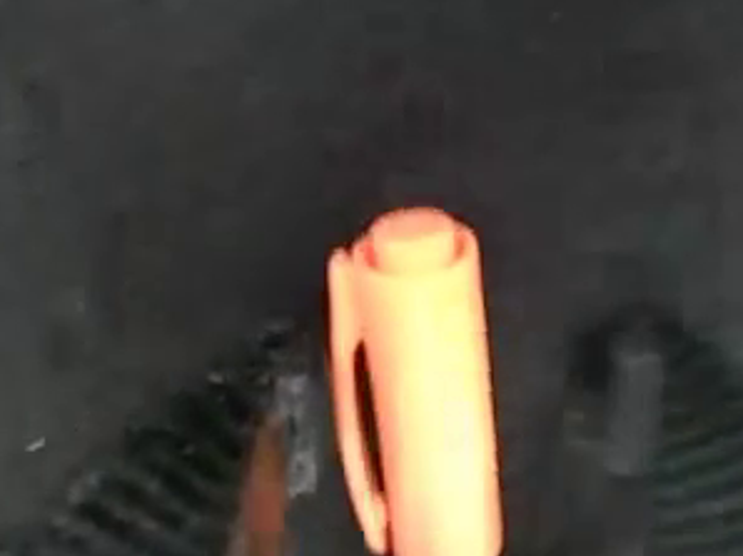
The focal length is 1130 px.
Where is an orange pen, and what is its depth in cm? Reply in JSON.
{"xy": [407, 285], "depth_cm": 10.9}
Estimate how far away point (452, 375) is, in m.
0.114
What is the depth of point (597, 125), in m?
0.111
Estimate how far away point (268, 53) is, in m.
0.109
